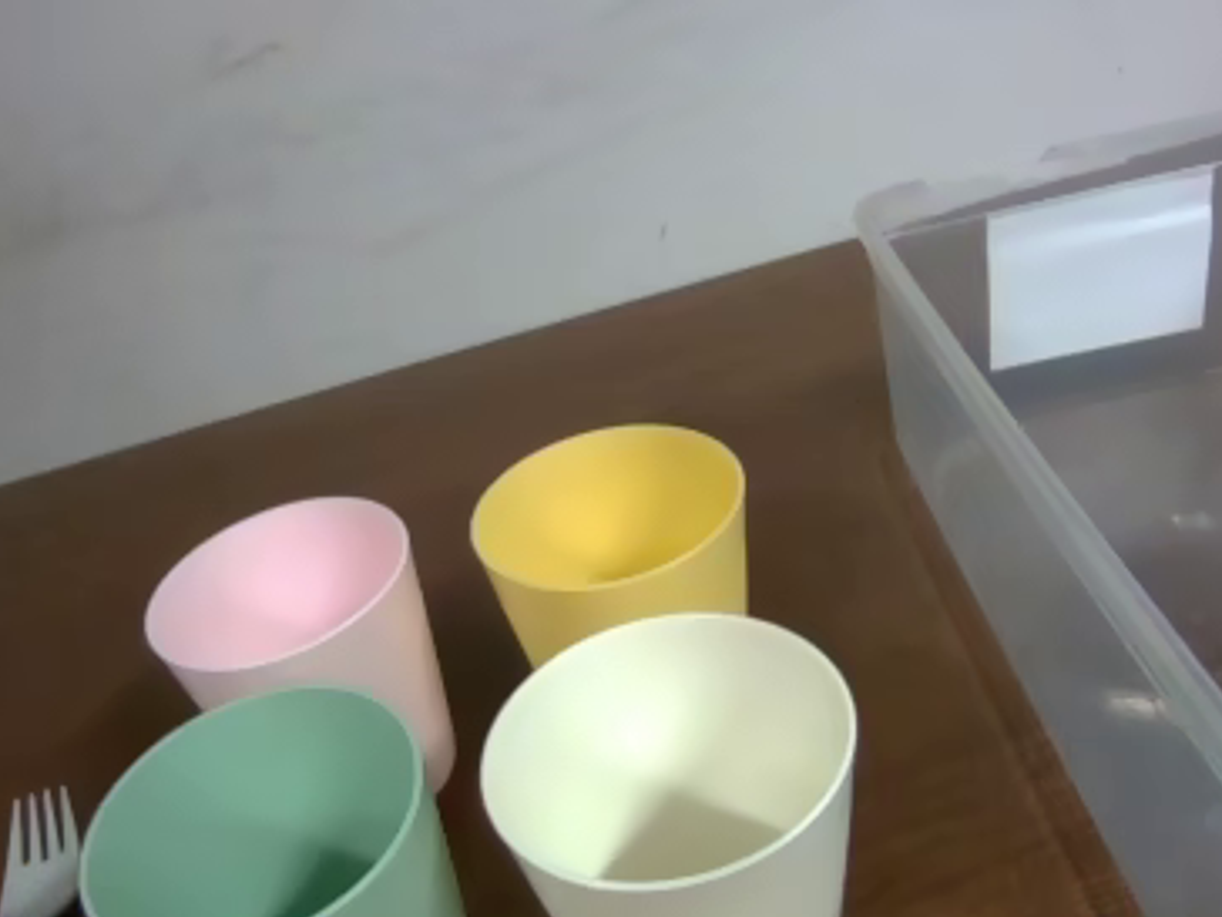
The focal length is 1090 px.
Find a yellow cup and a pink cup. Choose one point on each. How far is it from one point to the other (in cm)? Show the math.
Yellow cup: pixel (605, 532), depth ≈ 33.8 cm
Pink cup: pixel (287, 609), depth ≈ 34.1 cm
Offset in the image plane ≈ 10.2 cm
Depth offset = 34.1 - 33.8 = 0.3 cm
Total distance = sqrt(offset in the image plane^2 + depth offset^2) = sqrt(10.2^2 + 0.3^2) = 10.2 cm
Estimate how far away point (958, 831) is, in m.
0.29
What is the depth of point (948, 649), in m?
0.35
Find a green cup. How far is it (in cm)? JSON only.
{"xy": [270, 888], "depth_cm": 29.0}
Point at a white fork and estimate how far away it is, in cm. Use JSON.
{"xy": [38, 888], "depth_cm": 34.2}
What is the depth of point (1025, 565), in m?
0.29
